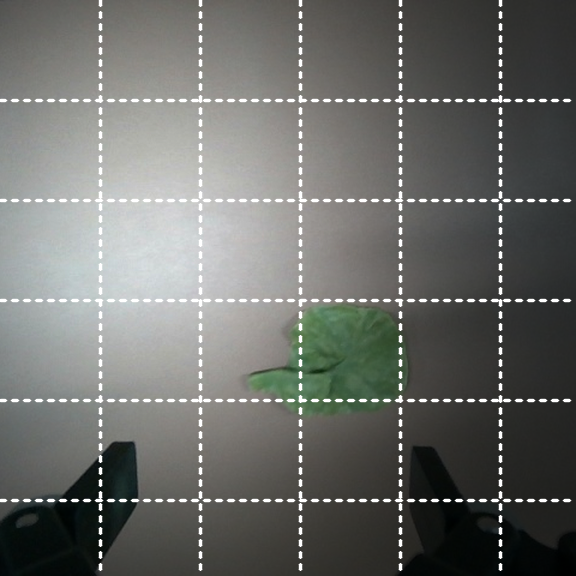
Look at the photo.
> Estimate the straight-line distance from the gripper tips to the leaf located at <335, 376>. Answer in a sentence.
The fingertips are 26.9 cm from the leaf located at <335, 376>.
